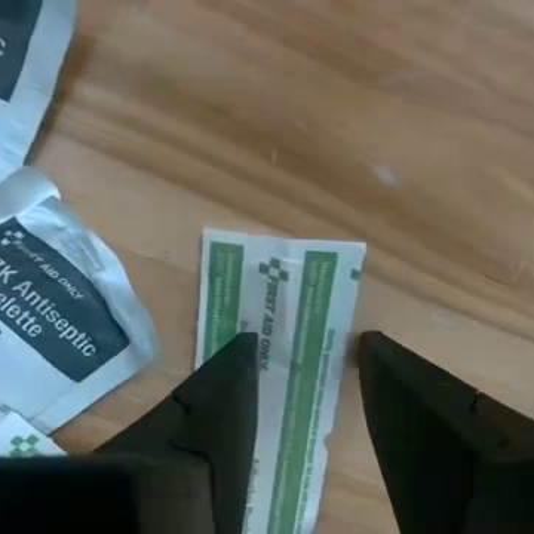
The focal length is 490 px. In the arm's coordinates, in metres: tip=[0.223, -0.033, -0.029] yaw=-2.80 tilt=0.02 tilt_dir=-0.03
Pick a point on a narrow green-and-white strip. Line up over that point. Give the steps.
Narrow green-and-white strip: pixel (303, 327)
Going straight down, the gripper lands at: (316, 351)
Gap right in the image ≈ -0.004 m
Gap up in the image ≈ 0.008 m
Image right, in the arm's axes = (cos(yaw), sin(yaw)) = (cos(-2.80), sin(-2.80)) = (-0.942, -0.335)
Image up, in the arm's axes = (-sin(yaw), cos(yaw)) = (0.335, -0.942)
Move = gap right × image right + gap up × image up = -0.004 × (-0.942, -0.335) + 0.008 × (0.335, -0.942) = (0.006, -0.006) m
New position = tip + move = (0.223, -0.033) + (0.006, -0.006) = (0.229, -0.039) m
Length of the move = √(0.006² + (-0.006)²) = 0.008 m
Lined up already (within 0.02 m)? 0.008 < 0.02, so yes
